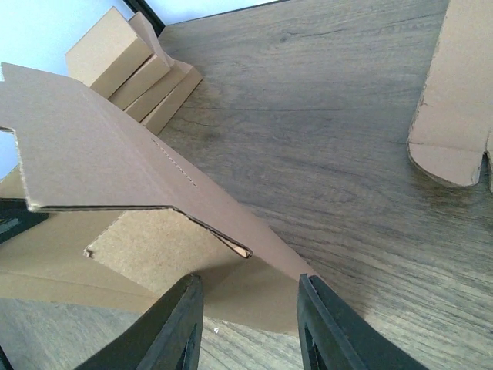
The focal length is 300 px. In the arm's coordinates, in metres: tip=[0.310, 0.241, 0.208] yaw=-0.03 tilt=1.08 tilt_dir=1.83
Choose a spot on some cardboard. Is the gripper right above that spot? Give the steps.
Cardboard: pixel (452, 123)
Going straight down, the gripper lands at: (366, 343)
Gap right in the picture ≈ 0.114 m
Gap up in the picture ≈ 0.172 m
Picture right, in the arm's axes = (cos(yaw), sin(yaw)) = (cos(-0.03), sin(-0.03)) = (1.000, -0.030)
Picture up, in the arm's axes = (-sin(yaw), cos(yaw)) = (0.030, 1.000)
Move = gap right * picture right + gap up * picture up = 0.114 * (1.000, -0.030) + 0.172 * (0.030, 1.000) = (0.119, 0.169) m
Target = tip + move = (0.310, 0.241) + (0.119, 0.169) = (0.429, 0.410) m
Distance to move = sqrt(0.119^2 + 0.169^2) = 0.207 m
Lined up (within 0.02 m)? 0.207 >= 0.02, so no
